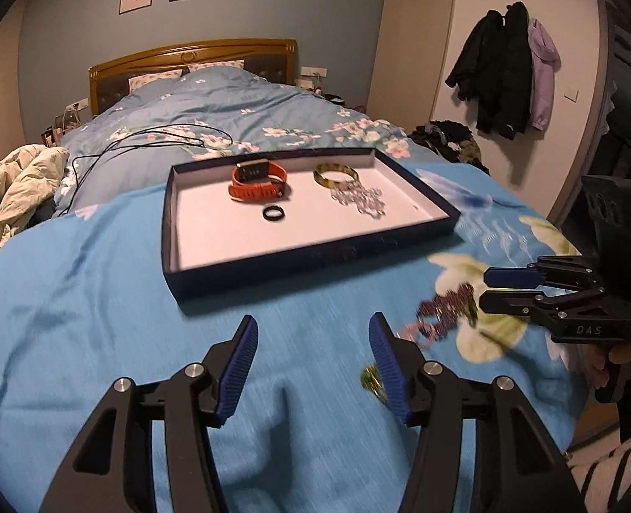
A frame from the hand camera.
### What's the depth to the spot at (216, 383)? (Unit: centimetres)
7.2 centimetres

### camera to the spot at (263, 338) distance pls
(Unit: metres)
0.163 metres

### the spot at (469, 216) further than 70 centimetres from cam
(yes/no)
no

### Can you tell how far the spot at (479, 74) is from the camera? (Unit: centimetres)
102.9 centimetres

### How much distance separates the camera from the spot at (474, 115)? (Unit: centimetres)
134.5 centimetres

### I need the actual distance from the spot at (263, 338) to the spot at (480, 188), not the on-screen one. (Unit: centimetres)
46.8 centimetres

